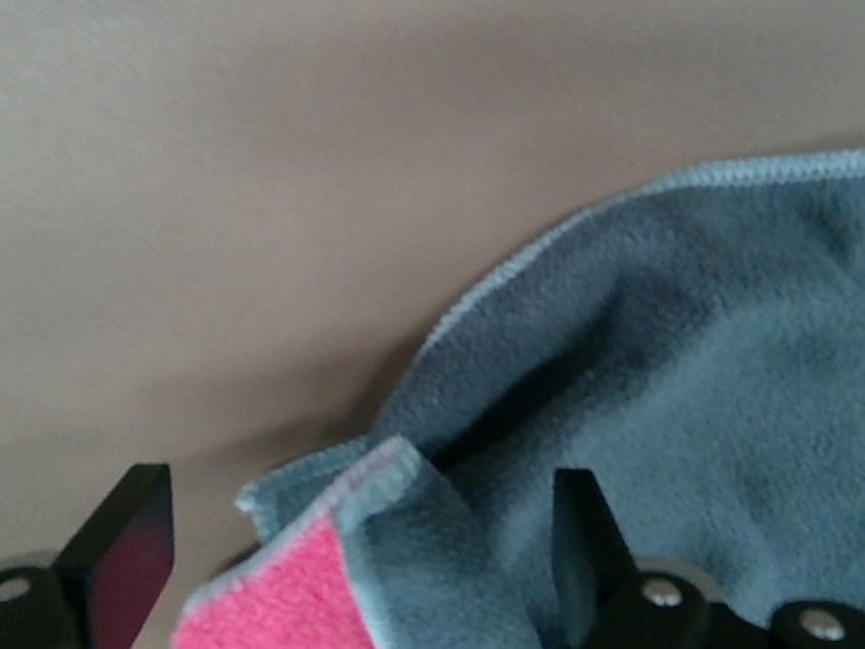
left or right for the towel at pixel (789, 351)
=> right
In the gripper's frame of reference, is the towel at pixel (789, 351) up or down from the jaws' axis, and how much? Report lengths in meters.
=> up: 0.022
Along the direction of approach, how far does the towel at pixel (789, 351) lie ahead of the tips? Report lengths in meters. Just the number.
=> 0.029
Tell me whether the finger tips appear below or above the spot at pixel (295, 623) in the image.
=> above
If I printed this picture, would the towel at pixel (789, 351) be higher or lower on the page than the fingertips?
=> higher
